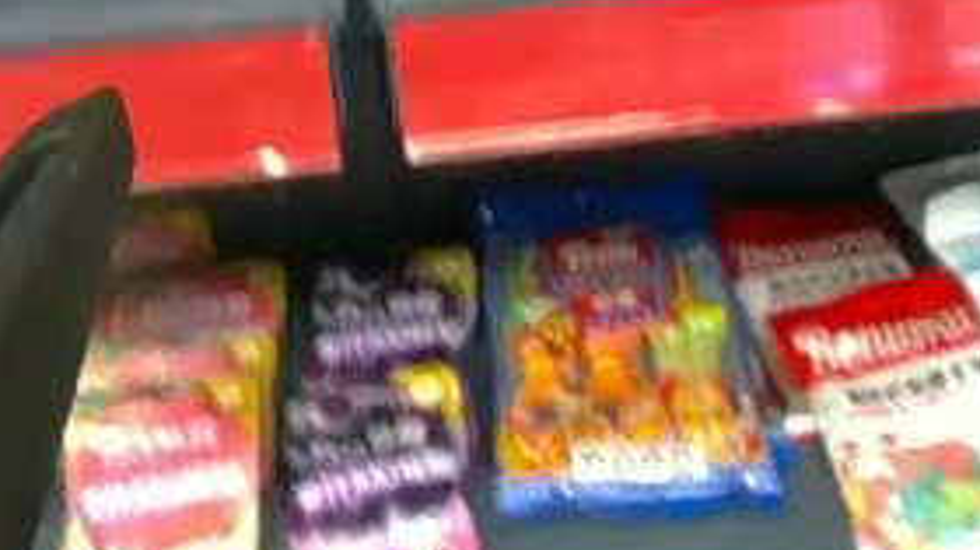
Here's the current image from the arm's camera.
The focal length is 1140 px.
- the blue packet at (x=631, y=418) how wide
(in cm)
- About 15.1 centimeters
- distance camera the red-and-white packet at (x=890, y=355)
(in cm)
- About 67.7 centimeters
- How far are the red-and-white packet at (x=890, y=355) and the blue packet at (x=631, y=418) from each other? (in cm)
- About 16.0 centimeters
